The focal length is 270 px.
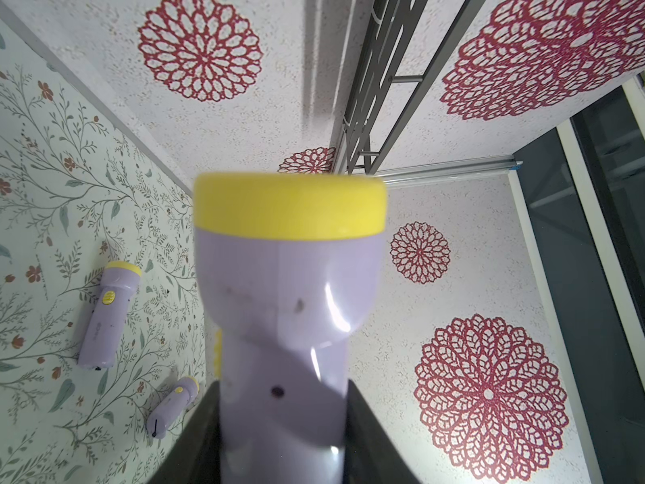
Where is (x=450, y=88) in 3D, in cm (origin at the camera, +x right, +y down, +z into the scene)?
(21.7, -25.1, 50.5)

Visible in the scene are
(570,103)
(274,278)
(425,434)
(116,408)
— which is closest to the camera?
(274,278)

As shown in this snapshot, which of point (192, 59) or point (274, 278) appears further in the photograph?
point (192, 59)

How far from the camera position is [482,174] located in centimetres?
84.3

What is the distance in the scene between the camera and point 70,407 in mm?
255

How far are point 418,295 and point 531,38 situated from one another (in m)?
0.555

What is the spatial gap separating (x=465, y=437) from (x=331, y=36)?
88.3cm

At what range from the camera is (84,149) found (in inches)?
12.06

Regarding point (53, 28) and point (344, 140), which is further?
point (344, 140)

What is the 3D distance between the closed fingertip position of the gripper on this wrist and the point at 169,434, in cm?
51.4

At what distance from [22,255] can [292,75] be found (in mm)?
397

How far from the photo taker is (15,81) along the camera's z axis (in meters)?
0.222

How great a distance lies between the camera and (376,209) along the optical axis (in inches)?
2.50

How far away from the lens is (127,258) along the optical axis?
0.372m

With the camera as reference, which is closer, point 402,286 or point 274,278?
point 274,278

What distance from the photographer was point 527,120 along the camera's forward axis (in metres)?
0.659

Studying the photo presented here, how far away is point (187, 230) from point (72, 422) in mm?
409

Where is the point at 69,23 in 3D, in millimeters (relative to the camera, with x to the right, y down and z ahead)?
(-292, -238, 273)

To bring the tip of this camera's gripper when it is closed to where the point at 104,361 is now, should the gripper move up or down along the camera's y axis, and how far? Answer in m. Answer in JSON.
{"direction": "down", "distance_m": 0.077}

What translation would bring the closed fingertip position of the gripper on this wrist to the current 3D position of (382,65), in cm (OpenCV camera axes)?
(7.7, -23.2, 21.4)

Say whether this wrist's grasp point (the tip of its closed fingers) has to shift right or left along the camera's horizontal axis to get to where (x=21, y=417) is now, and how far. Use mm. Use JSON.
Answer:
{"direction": "left", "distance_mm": 252}

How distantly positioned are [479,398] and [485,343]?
0.131 metres

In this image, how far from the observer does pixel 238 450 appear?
0.066 m

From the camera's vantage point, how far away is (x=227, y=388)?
0.210 ft

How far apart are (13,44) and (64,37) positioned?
73 millimetres

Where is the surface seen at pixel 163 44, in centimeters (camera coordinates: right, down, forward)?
(-20.6, -24.1, 32.5)

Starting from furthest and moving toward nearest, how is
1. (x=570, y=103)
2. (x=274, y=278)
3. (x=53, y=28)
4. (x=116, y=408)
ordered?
1. (x=570, y=103)
2. (x=116, y=408)
3. (x=53, y=28)
4. (x=274, y=278)
